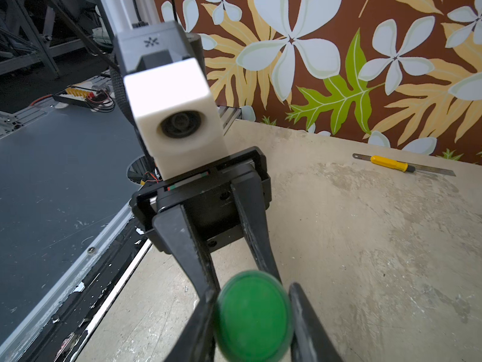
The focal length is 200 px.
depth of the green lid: 3.1 inches
